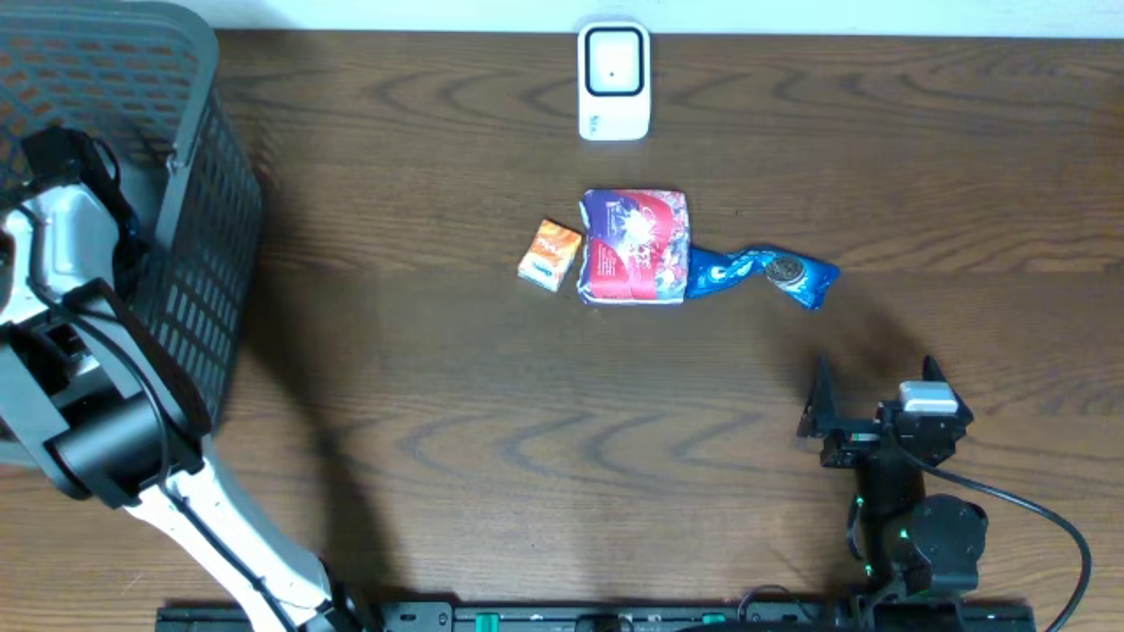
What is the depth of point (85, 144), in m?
0.757
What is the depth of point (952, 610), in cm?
65.2
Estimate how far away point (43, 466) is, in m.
0.507
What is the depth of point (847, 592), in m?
0.721
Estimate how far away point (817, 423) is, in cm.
70.5
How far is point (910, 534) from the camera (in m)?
0.598
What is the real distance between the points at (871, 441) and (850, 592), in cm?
13.8
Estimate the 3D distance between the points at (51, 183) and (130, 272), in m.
0.155
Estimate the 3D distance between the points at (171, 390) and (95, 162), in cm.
35.1
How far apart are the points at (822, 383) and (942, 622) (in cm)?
21.5
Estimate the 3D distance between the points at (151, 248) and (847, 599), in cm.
77.5
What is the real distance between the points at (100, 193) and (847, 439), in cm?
67.0
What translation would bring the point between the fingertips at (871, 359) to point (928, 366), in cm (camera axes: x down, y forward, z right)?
0.6, -1.5, 4.7
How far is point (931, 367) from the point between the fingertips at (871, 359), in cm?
5.2
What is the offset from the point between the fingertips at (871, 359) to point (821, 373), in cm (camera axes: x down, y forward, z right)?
1.2, -2.2, -5.6
